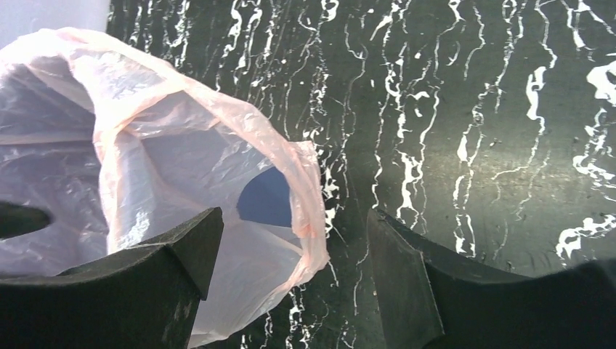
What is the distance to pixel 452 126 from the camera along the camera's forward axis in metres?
0.342

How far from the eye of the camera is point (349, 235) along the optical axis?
0.389 m

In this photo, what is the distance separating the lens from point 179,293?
10.0 cm

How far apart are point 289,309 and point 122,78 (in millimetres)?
349

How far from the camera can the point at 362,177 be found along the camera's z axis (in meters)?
0.387

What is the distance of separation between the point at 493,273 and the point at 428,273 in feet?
0.049

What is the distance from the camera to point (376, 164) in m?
0.379

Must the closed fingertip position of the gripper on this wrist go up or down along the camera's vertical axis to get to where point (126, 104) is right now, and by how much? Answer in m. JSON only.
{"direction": "up", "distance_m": 0.057}

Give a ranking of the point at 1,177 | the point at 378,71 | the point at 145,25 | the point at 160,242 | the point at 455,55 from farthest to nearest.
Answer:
the point at 145,25 → the point at 378,71 → the point at 455,55 → the point at 1,177 → the point at 160,242

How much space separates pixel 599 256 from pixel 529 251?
0.169 feet

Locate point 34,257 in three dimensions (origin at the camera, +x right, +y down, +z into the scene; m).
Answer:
(-0.261, 0.076, 0.296)

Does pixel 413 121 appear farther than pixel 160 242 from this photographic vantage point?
Yes

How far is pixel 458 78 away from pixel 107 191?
0.344m

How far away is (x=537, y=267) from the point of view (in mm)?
297

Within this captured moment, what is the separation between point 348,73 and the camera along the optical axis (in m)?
0.407

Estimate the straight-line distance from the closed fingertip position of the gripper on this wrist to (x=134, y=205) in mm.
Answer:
86

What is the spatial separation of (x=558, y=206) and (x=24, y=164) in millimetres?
498

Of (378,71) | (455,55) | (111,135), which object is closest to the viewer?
(111,135)

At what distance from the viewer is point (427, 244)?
95mm

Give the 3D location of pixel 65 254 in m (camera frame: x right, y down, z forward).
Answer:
(-0.247, 0.078, 0.317)

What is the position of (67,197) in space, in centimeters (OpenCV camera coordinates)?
(-24.8, 2.0, 32.1)

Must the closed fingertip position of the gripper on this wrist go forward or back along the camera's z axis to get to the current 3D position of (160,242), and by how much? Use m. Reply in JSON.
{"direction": "back", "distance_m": 0.047}

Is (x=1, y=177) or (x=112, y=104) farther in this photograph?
(x=1, y=177)

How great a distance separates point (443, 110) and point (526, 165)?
0.099 m

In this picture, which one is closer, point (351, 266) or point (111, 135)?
point (111, 135)

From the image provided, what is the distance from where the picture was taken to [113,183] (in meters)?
0.160

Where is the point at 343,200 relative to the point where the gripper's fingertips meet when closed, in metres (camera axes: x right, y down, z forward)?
(0.051, 0.011, 0.247)
